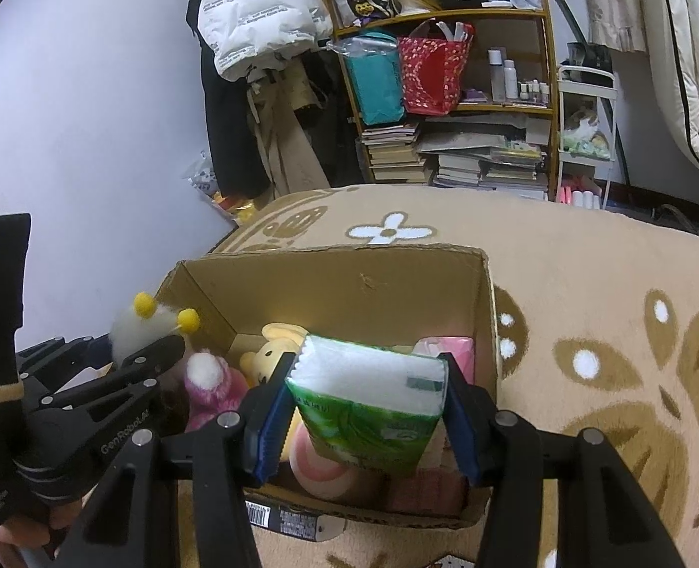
1. Figure out whether the white pom-pom at x=211, y=384 or the beige patterned rug at x=618, y=299 is nearer the camera.
the white pom-pom
2. Hey, which is nearer the camera, point x=119, y=418 or point x=537, y=391?
point x=119, y=418
3. So how far away from us is point x=174, y=250 in this picture?
1.123 m
4. Is point x=183, y=183 nearer the camera than point x=617, y=346, or is it the reverse?
point x=617, y=346
5. How far does point x=163, y=369 lie from the point of view of this shot?
0.154 m
6. How far into the scene is point x=269, y=296, counting from the camera?
0.249 m
